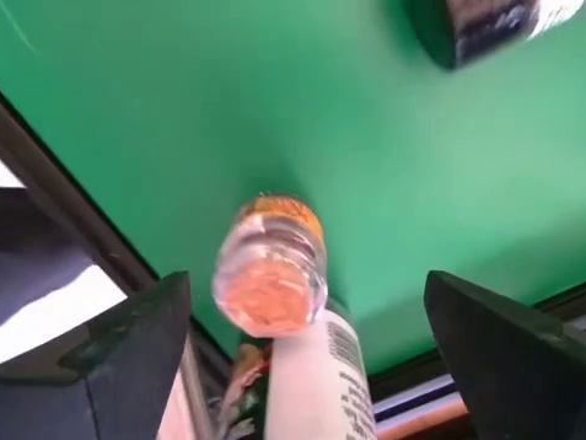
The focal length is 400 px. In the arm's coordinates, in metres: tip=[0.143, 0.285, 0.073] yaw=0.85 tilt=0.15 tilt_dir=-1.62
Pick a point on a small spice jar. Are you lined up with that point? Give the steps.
Small spice jar: at (272, 264)
Going straight down, the gripper lands at: (320, 185)
Offset right in the image ≈ -0.015 m
Offset up in the image ≈ -0.009 m
Image right, in the arm's axes = (cos(yaw), sin(yaw)) = (cos(0.85), sin(0.85)) = (0.660, 0.751)
Image up, in the arm's axes = (-sin(yaw), cos(yaw)) = (-0.751, 0.660)
Move = offset right × image right + offset up × image up = -0.015 × (0.660, 0.751) + (-0.009) × (-0.751, 0.660) = (-0.003, -0.017) m
Goal = tip + move = (0.143, 0.285) + (-0.003, -0.017) = (0.140, 0.268) m
Length of the move = √((-0.003)² + (-0.017)²) = 0.017 m
Lined up (within 0.02 m)? 0.017 < 0.02, so yes
